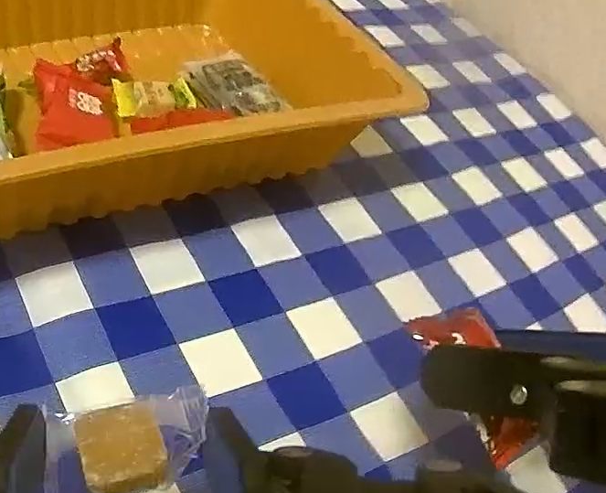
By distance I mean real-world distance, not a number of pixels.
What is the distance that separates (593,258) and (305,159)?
0.676ft

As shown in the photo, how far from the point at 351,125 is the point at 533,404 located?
22.0 cm

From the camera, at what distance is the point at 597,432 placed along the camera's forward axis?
0.130 meters

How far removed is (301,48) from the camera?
40.9 centimetres

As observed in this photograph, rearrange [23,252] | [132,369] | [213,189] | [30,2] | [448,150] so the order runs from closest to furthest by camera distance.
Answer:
[132,369], [23,252], [213,189], [30,2], [448,150]

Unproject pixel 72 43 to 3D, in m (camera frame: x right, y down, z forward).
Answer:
(-0.145, -0.133, 0.410)

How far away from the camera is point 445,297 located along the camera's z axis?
35.2cm

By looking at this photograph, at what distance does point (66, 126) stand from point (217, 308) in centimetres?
11.6

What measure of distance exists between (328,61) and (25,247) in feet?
0.683

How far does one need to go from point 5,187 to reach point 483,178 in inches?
12.01

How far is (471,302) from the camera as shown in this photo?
35.6 cm

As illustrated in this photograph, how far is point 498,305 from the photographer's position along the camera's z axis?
36.2 centimetres

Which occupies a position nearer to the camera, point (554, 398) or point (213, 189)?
point (554, 398)

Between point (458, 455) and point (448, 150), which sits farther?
point (448, 150)

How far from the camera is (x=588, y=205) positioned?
46.3cm

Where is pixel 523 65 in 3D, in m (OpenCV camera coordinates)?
(0.208, -0.161, 0.587)

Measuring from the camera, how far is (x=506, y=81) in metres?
0.548

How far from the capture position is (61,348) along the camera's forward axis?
264 mm

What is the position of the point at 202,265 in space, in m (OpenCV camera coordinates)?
(-0.047, 0.009, 0.317)

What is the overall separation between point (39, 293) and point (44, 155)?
0.067m

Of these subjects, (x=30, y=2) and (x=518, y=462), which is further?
(x=30, y=2)

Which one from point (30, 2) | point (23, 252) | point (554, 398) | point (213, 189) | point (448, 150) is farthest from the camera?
point (448, 150)

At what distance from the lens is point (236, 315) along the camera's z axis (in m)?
0.303
